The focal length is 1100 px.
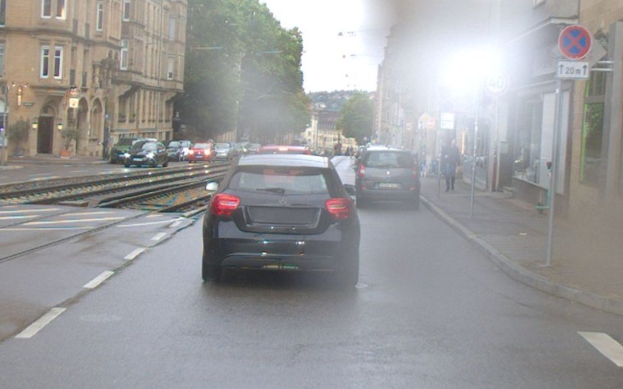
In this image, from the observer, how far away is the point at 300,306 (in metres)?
10.6

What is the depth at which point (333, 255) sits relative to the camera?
1167 centimetres

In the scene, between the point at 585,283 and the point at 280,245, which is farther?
the point at 585,283

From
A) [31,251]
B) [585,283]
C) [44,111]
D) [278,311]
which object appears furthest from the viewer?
[44,111]

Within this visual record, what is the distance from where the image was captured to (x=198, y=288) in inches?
463

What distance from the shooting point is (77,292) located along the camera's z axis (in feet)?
37.3

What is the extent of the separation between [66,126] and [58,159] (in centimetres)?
205

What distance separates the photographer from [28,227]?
19.0 metres

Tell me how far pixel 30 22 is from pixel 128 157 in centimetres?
973

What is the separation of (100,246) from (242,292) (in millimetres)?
5283

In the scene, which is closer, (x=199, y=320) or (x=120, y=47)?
(x=199, y=320)

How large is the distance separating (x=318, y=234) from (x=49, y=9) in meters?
62.1

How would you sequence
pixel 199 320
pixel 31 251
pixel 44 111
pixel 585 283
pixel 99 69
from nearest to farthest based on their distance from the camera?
pixel 199 320 < pixel 585 283 < pixel 31 251 < pixel 44 111 < pixel 99 69

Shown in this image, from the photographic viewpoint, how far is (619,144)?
20.6 meters

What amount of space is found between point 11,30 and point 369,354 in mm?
61488

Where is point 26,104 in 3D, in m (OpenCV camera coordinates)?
(-17.17, -5.16, 66.33)

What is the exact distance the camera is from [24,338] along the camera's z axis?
28.2 feet

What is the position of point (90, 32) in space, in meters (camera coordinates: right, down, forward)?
(-14.62, -10.22, 72.53)

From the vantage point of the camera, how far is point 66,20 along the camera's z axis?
66157 mm

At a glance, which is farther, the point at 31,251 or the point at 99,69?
the point at 99,69

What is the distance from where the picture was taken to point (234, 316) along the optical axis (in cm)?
1003

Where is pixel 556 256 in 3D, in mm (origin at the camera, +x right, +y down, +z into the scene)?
(3449, 828, 15386)

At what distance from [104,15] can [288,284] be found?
6491 centimetres
